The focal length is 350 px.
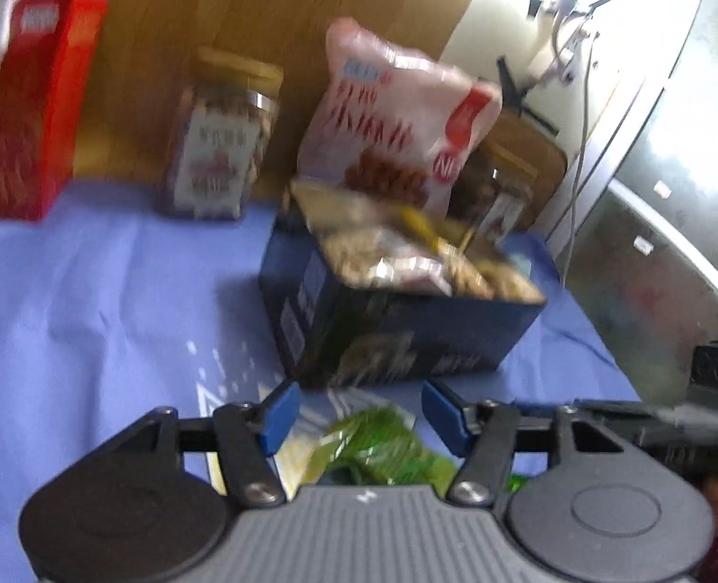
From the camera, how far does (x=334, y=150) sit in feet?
1.184

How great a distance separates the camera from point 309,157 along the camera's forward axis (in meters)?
0.371

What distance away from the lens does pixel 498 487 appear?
0.058m

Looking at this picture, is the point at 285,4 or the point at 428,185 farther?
the point at 428,185

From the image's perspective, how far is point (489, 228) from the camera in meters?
0.469

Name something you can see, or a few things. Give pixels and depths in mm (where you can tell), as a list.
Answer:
- green snack packet (377, 448): 186 mm
- dark blue box (405, 320): 197 mm
- pink snack bag (396, 120): 347 mm
- nut jar (220, 139): 268 mm
- red carton (30, 106)

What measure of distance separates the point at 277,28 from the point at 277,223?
0.772ft

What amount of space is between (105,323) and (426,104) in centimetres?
36.6

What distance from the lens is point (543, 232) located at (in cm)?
66.7

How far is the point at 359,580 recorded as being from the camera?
0.037 meters

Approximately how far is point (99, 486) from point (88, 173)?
1.228 feet

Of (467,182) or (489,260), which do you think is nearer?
(489,260)

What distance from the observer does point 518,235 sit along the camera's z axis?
64.0cm

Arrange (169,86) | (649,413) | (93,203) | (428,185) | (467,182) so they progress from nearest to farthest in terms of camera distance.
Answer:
1. (649,413)
2. (93,203)
3. (169,86)
4. (428,185)
5. (467,182)

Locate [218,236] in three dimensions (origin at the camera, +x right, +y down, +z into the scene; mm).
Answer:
(-127, -50, 301)

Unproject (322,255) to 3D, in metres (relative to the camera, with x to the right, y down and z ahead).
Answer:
(-0.018, -0.018, 0.178)

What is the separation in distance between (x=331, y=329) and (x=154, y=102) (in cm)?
31.9

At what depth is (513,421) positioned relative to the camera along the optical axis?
84 mm
